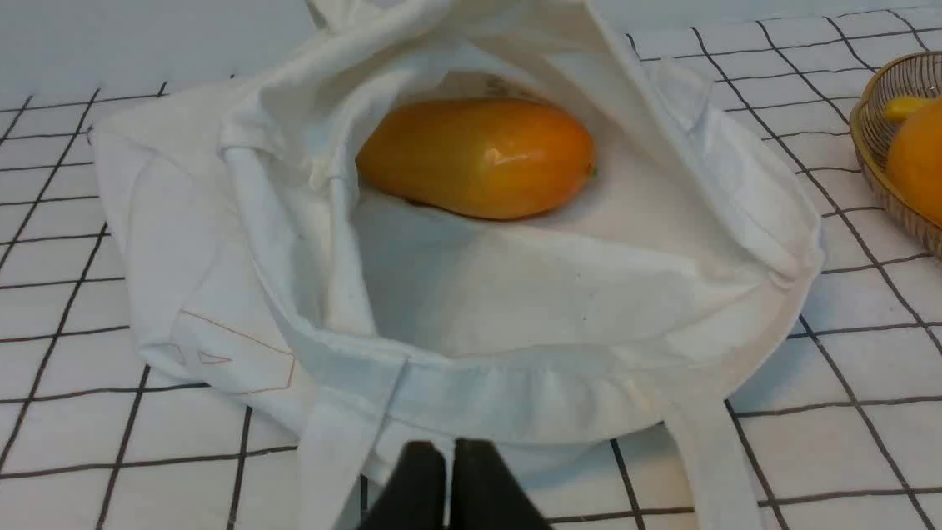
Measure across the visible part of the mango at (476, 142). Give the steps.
Actual span ≈ 6.0 cm
Edge pixels: (476, 97), (476, 218)
Span in the image = 218 - 97 = 121 px
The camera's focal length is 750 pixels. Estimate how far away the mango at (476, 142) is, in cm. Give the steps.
Distance = focal length × actual span / span in the image = 750 × 6.0 / 121 = 37.2 cm
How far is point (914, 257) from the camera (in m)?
0.369
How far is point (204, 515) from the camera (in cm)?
28.9
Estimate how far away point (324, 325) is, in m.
0.262
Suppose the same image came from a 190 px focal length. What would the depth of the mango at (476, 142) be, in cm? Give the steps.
Distance = focal length × actual span / span in the image = 190 × 6.0 / 121 = 9.4 cm
